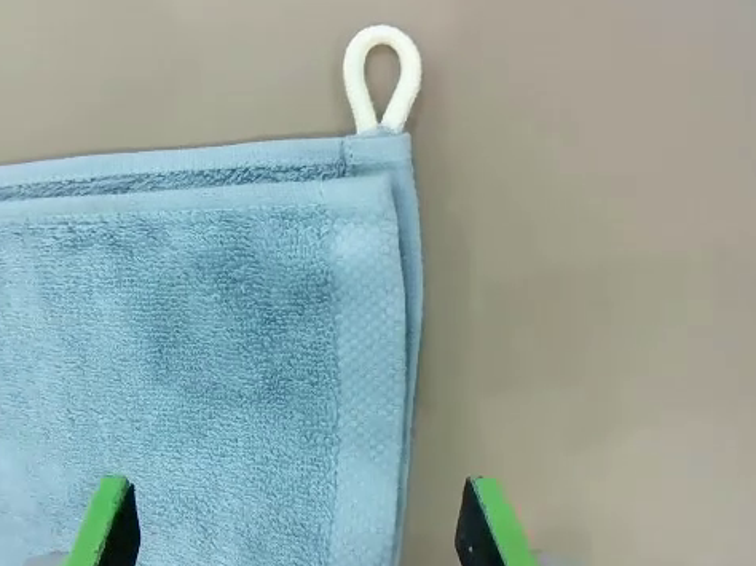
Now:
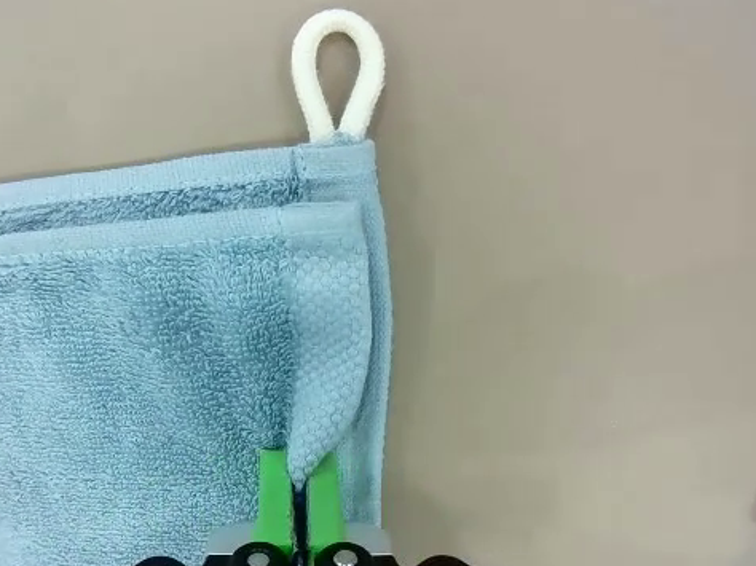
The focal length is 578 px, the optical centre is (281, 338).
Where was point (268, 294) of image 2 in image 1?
[310, 254]
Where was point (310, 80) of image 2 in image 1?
[358, 82]
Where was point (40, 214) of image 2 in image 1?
[124, 182]
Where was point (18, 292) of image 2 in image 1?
[95, 246]
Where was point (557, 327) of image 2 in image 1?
[569, 310]
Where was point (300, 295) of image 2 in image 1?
[338, 257]
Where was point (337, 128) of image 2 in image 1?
[379, 122]
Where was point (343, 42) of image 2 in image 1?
[388, 53]
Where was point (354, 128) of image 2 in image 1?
[394, 122]
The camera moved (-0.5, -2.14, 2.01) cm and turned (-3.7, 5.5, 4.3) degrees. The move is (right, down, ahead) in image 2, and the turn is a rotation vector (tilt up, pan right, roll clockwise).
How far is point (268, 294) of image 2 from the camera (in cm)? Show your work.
Match in image 1: (310, 254)
Lens distortion: small
Corrected for the turn = (310, 254) rotated by (3.7, -5.5, -4.3) degrees = (247, 216)
Disparity in y = 216 - 294 = -78 px
Pixels from centre = 216 - 338 = -122 px
Depth = (focal length * move down - pixels from centre * move ahead) / disparity = (578 * (-2.14) - (-122) * 2.01) / (-78) = (-1236.92 - (-245.22)) / (-78) = -991.7 / (-78) = 12.7 cm
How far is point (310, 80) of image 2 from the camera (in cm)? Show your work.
Match in image 1: (358, 82)
Lens distortion: too large to triangulate
Depth by eye ~ 12.4 cm
